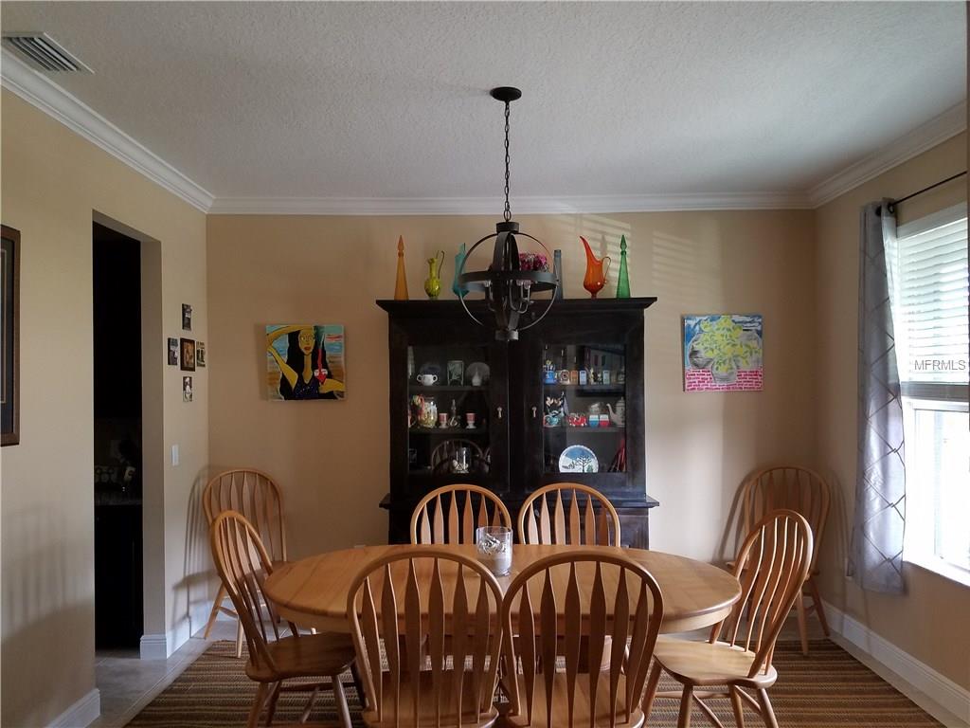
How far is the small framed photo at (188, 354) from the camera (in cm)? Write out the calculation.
Opposite edges: (187, 338), (187, 371)
Real size ≈ 19.9 cm
Apparent size = 371 - 338 = 33 px
Focal length ≈ 730 px
Depth = focal length * real size / apparent size = 730 * 19.9 / 33 = 440.2 cm
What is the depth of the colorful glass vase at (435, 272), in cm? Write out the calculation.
Opposite edges: (437, 251), (432, 299)
Real size ≈ 29.8 cm
Apparent size = sqrt((437 - 432)^2 + (299 - 251)^2) = 48 px
Depth = focal length * real size / apparent size = 730 * 29.8 / 48 = 453.2 cm
